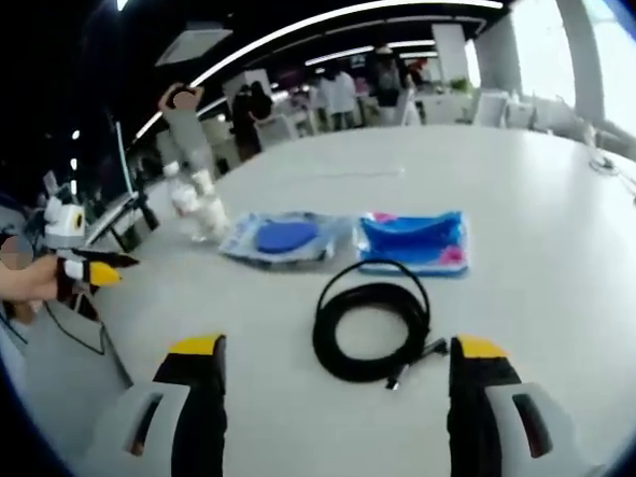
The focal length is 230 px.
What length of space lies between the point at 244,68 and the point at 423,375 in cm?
519.6

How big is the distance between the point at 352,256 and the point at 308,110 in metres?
3.643

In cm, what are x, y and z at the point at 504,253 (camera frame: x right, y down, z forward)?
(22.8, 1.9, 21.1)

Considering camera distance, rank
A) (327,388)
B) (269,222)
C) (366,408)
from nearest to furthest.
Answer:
(366,408), (327,388), (269,222)

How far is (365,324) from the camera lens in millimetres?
204

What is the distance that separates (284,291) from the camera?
0.271 meters

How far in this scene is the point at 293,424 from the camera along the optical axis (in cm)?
13.8

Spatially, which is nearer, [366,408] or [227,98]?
[366,408]

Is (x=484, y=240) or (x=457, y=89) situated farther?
(x=457, y=89)

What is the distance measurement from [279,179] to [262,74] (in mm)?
4410

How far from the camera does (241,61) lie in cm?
342.5

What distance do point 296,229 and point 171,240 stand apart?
0.391 metres

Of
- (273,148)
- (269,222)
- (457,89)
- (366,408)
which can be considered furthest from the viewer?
(457,89)

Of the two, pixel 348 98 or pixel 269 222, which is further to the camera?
pixel 348 98

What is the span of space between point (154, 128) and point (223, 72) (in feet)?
6.077

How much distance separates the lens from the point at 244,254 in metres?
0.337

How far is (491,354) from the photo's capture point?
69 mm

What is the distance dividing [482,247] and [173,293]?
471 mm

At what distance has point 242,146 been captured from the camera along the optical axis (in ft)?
10.624

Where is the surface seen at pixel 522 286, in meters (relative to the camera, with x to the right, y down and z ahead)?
(0.218, 0.053, 0.166)

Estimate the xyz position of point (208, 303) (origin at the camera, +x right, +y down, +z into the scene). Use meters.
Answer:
(-0.156, 0.090, 0.287)

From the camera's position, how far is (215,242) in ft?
1.381

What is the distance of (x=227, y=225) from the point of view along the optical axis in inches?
16.68
